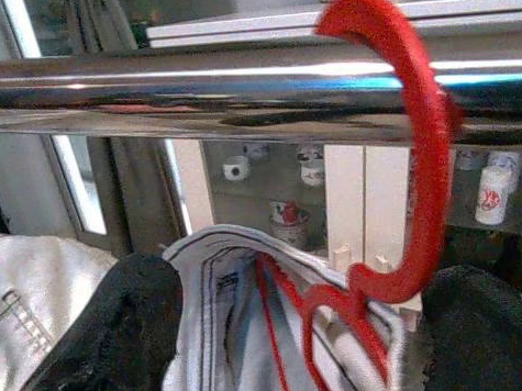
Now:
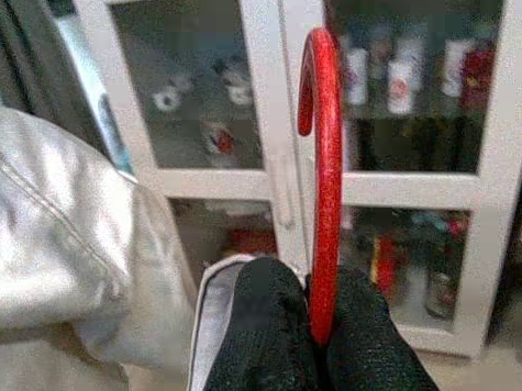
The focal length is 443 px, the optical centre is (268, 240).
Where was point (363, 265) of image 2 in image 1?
hidden
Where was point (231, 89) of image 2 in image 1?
[304, 168]
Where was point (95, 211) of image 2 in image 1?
hidden
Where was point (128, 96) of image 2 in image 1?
[197, 164]
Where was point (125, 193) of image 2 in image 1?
hidden
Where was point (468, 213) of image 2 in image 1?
out of view
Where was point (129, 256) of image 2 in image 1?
out of view
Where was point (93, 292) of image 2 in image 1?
out of view
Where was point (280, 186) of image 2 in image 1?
hidden
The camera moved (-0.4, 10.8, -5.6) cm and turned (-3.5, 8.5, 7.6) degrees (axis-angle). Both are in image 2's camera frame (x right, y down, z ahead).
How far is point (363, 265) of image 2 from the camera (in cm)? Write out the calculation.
In image 1: hidden, so can't triangulate
Depth ≈ 92.3 cm
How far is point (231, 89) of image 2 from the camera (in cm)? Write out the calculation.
In image 1: (304, 168)
Lens distortion: small
Without the rotation = (304, 168) rotated by (3.5, -8.5, -7.6) degrees = (227, 140)
Disparity in y = 140 - 89 = 51 px
Pixels from centre = 140 - 240 = -100 px
Depth = (focal length · move down - pixels from centre · move ahead) / disparity = (443 · 10.8 - (-100) · (-5.6)) / 51 = (4784.4 - 560) / 51 = 4224.4 / 51 = 82.8 cm
